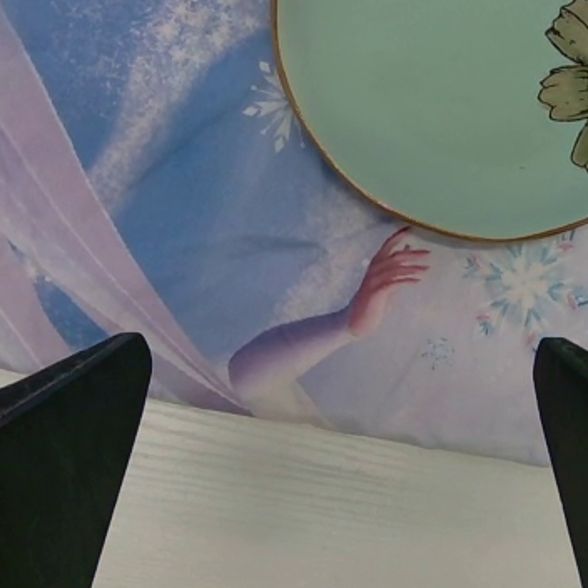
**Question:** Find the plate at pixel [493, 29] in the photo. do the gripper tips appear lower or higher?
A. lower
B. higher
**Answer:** A

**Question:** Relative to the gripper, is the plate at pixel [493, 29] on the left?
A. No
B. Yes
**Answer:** A

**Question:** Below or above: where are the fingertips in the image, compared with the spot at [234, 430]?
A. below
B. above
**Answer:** B

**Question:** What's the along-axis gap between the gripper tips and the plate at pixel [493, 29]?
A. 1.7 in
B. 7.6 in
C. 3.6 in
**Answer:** B

